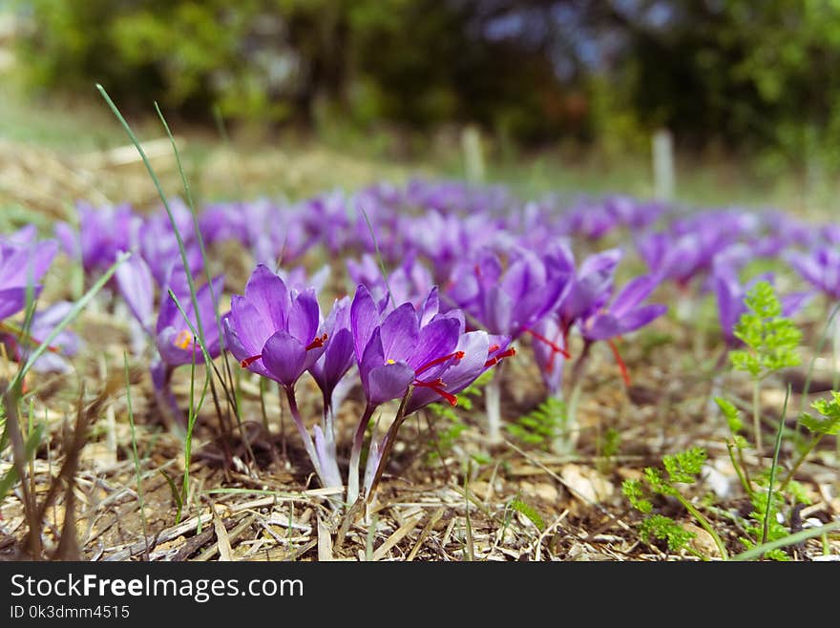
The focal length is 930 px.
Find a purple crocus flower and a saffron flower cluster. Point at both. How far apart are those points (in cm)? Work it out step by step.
Purple crocus flower: pixel (284, 350), depth ≈ 33.8 cm
Saffron flower cluster: pixel (362, 345), depth ≈ 35.4 cm
Gap in the image plane ≈ 2.7 cm
Depth gap = 35.4 - 33.8 = 1.6 cm
Distance = √(gap in the image plane² + depth gap²) = √(2.7² + 1.6²) = 3.1 cm
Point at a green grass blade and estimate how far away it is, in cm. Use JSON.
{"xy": [165, 205], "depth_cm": 35.8}
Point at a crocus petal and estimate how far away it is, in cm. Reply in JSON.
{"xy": [454, 370], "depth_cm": 35.1}
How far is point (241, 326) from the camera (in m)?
0.343
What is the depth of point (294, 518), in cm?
38.0
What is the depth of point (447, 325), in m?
0.339
